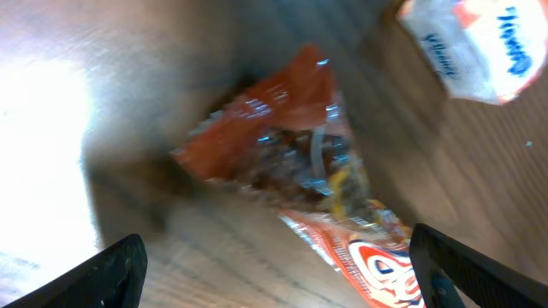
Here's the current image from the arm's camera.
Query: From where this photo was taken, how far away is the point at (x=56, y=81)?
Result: 0.083 m.
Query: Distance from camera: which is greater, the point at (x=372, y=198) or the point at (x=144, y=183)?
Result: The point at (x=372, y=198).
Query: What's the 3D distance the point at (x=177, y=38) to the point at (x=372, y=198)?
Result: 0.111 m.
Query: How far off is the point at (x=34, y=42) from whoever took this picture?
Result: 0.079 m.
